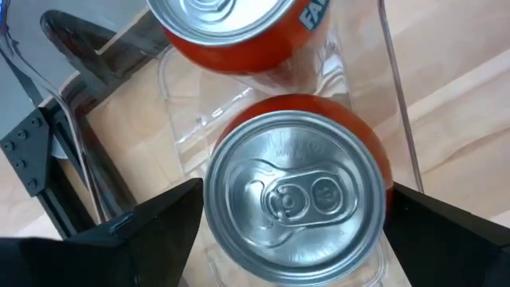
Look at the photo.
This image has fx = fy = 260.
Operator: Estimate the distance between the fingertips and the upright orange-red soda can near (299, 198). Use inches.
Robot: Approximately 1.0 inches
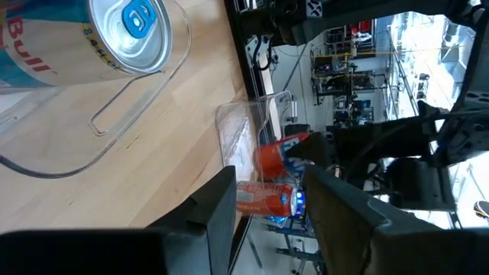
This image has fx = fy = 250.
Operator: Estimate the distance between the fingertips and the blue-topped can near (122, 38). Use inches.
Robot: Approximately 4.0 inches
